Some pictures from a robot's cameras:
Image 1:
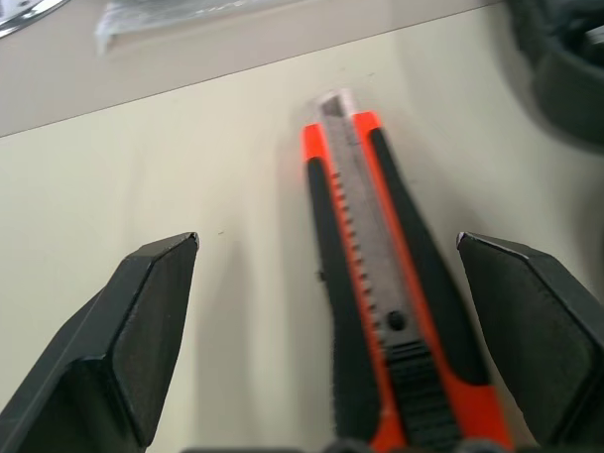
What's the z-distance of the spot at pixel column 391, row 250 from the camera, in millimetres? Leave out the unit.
114

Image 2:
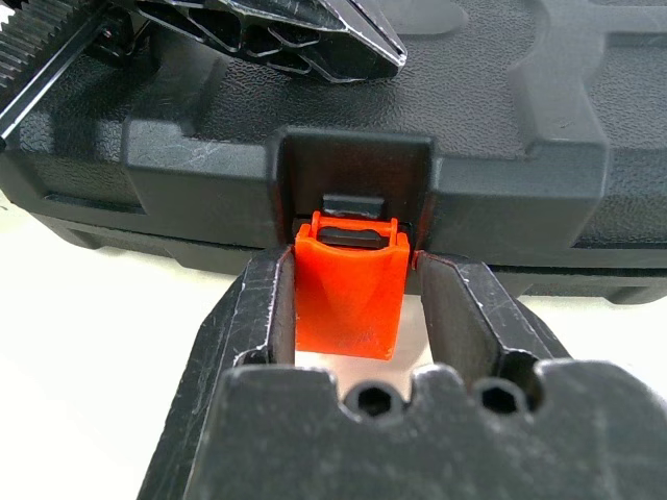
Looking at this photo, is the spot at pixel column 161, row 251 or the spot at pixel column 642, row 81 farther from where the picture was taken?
spot at pixel column 161, row 251

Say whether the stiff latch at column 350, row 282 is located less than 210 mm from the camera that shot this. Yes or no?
yes

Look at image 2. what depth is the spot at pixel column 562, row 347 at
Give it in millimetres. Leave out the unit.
63

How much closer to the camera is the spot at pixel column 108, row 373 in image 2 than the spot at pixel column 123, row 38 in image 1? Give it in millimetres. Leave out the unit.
105

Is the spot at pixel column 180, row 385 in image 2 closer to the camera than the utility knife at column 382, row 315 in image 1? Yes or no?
yes

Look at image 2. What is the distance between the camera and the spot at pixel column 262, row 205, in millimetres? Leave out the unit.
103

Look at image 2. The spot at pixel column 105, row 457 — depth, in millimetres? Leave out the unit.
120

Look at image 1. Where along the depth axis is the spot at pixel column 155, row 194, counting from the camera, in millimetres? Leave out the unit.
163

